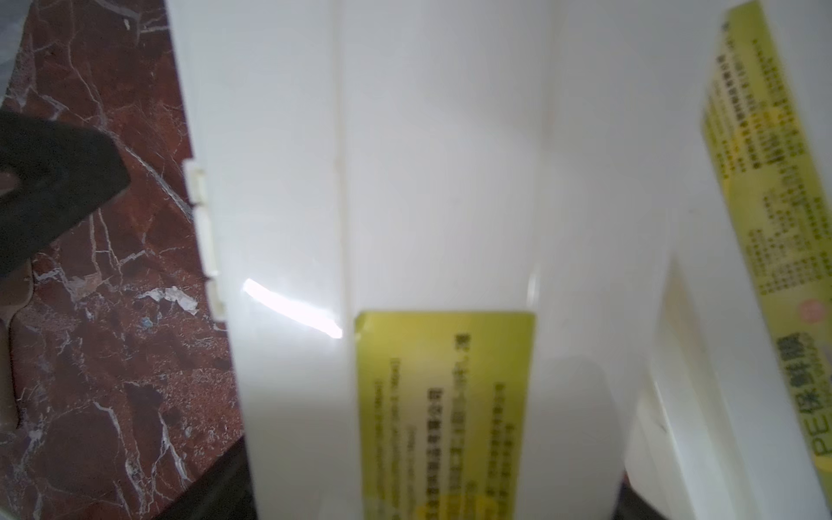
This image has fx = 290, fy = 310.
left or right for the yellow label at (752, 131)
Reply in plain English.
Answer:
Looks like right.
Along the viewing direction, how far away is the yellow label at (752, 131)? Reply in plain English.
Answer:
4.1 inches, roughly.
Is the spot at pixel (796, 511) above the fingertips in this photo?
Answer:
No.
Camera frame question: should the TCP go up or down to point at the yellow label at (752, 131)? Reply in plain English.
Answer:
The gripper should go up.
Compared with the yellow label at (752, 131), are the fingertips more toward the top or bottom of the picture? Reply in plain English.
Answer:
The fingertips are closer to the bottom edge than the yellow label at (752, 131).
